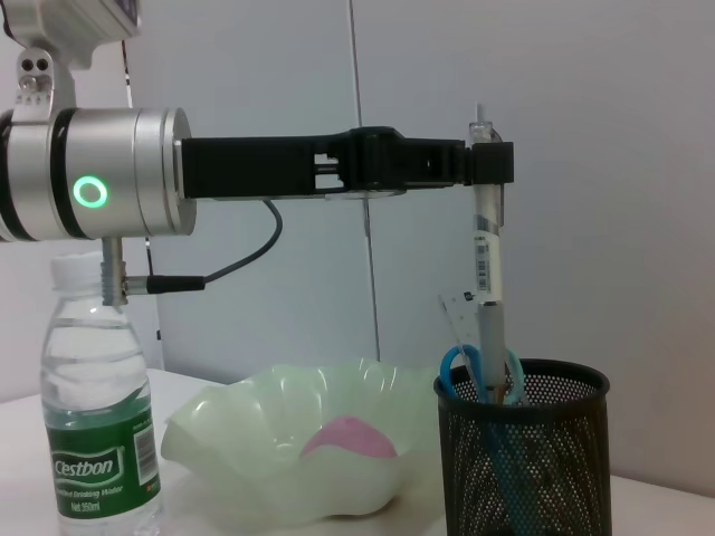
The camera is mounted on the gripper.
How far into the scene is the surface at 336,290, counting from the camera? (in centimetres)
About 62.7 cm.

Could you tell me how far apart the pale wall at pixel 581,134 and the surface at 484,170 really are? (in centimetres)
About 15.8 cm.

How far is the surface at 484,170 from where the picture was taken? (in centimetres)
About 31.1 cm.

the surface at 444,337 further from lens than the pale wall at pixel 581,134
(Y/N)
Y.

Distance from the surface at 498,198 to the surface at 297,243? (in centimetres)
About 35.7 cm.

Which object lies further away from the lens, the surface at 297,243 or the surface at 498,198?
The surface at 297,243.

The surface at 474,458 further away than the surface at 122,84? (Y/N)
N.

